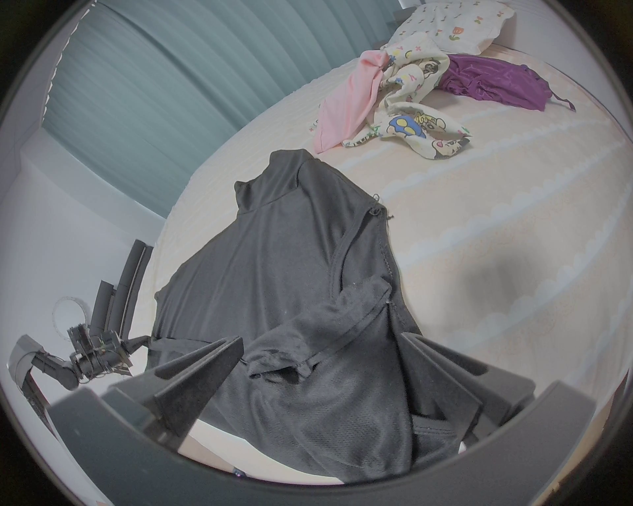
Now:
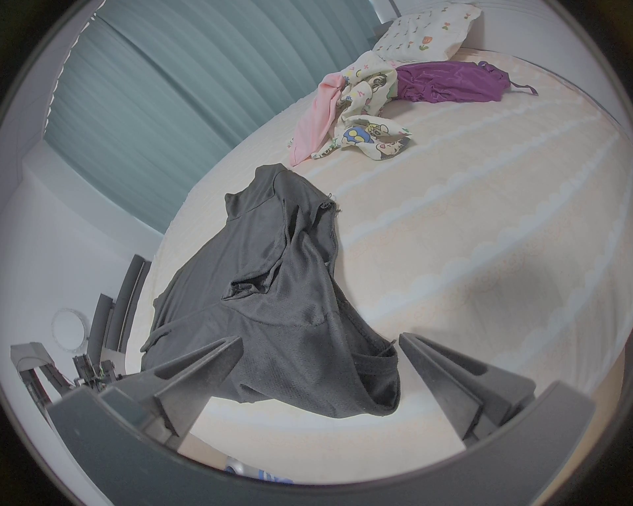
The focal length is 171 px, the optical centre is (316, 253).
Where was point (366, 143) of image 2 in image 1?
[418, 137]
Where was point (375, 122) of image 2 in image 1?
[430, 113]
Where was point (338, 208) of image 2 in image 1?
[389, 214]
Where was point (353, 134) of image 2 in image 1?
[402, 124]
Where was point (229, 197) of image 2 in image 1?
[240, 186]
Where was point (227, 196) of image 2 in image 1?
[238, 184]
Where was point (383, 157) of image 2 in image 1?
[437, 157]
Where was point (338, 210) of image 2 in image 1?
[389, 218]
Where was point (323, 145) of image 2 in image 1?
[358, 131]
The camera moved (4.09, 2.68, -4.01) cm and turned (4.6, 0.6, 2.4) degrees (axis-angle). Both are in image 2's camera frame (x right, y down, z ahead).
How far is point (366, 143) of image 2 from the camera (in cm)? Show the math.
Match in image 1: (418, 137)
Lens distortion: too large to triangulate
Depth by eye ≈ 20.1 cm
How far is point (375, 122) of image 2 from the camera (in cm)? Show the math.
Match in image 1: (430, 113)
Lens distortion: too large to triangulate
Depth by eye ≈ 19.0 cm
